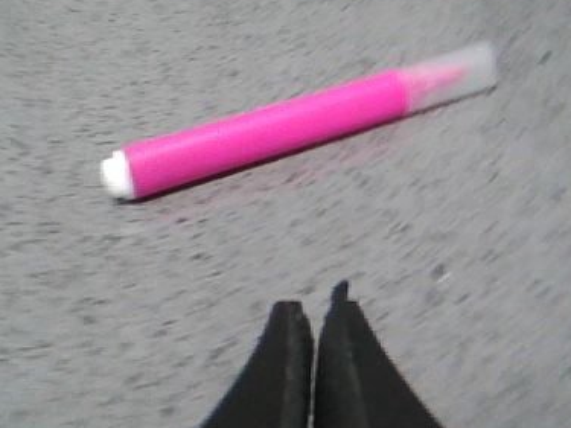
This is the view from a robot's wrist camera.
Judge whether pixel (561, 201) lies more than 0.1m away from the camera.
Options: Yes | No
Yes
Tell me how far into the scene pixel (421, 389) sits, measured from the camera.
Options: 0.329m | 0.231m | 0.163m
0.163m
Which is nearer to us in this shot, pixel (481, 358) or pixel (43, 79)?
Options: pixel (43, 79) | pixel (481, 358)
pixel (481, 358)
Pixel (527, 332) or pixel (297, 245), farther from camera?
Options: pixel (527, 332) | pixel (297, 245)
pixel (297, 245)
